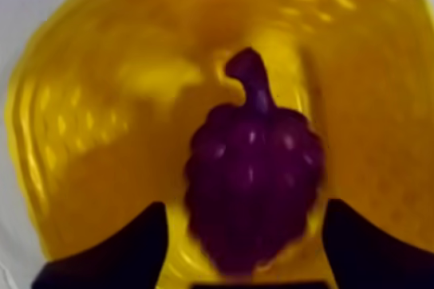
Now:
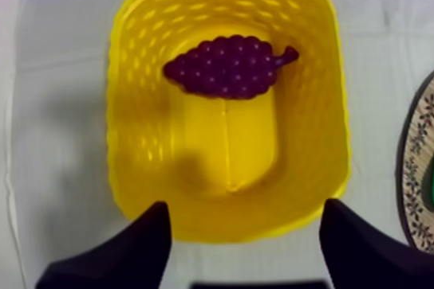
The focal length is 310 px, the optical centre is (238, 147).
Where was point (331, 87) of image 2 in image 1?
[425, 187]
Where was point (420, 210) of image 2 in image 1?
out of view
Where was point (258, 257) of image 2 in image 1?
out of view
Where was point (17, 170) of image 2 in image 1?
[3, 248]
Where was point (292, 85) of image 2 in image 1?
[341, 127]
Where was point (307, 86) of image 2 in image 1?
[372, 147]
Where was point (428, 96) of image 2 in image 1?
out of view
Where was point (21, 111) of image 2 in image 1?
out of view
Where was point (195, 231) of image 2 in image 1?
out of view
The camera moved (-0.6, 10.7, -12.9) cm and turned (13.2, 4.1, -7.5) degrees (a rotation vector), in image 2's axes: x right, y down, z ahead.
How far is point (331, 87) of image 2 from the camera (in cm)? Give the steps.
In image 1: (425, 187)
Lens distortion: too large to triangulate
Depth by eye: about 24.9 cm
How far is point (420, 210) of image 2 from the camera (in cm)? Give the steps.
In image 1: out of view, so can't triangulate
Depth by eye: about 33.1 cm
